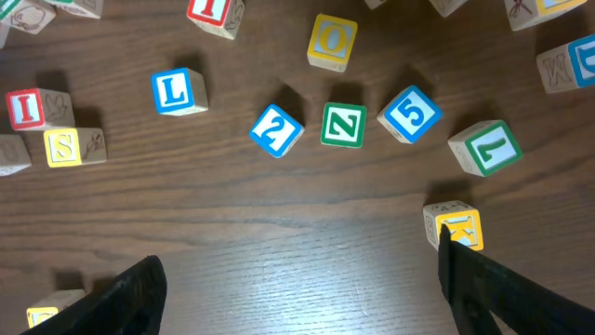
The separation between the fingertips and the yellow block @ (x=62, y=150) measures 24.2 centimetres.
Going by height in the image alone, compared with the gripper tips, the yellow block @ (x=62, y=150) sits higher.
